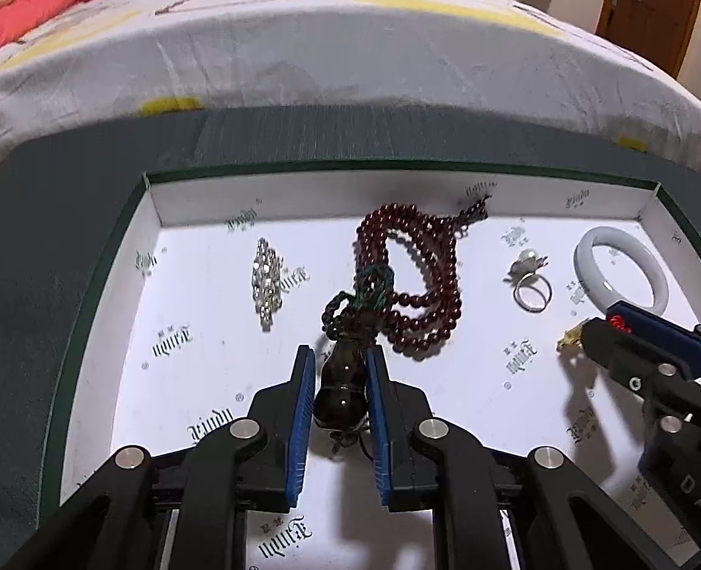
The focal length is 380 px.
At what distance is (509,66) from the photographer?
12.33 inches

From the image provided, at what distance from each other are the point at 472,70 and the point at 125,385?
1.259ft

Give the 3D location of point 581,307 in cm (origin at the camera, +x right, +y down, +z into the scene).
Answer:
(11.7, 1.3, 16.4)

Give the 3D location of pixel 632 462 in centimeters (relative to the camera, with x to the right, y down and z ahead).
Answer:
(12.2, 7.9, 11.5)

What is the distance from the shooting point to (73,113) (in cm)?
31.3

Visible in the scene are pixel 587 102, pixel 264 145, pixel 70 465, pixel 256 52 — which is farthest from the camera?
pixel 587 102

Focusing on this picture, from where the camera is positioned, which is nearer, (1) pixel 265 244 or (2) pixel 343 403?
(2) pixel 343 403

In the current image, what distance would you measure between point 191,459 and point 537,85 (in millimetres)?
427

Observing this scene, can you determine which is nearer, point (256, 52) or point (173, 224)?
point (173, 224)

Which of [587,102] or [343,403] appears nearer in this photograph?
[343,403]

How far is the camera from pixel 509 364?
145 mm

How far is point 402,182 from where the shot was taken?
0.178 meters

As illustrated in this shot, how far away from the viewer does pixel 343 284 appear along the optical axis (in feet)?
0.544

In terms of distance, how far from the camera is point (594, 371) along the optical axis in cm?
14.3

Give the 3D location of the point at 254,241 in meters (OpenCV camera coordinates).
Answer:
(-0.047, -0.021, 0.179)

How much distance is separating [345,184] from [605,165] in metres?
0.289

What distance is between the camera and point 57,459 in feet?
0.270

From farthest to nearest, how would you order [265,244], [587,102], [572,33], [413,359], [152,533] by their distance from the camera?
[572,33]
[587,102]
[265,244]
[413,359]
[152,533]

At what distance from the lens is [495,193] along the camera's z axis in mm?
189

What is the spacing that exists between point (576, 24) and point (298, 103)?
1.960m

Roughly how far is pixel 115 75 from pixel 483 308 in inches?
16.43

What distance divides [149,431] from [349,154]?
0.733 ft

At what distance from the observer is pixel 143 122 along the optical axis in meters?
0.304
